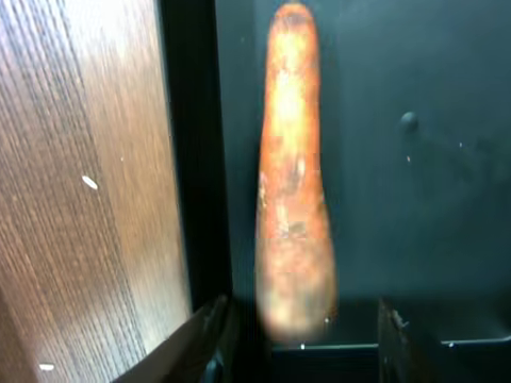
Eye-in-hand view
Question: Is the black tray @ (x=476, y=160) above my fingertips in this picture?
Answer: yes

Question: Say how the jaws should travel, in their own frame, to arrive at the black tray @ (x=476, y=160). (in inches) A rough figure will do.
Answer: right: 3, up: 1, forward: 3

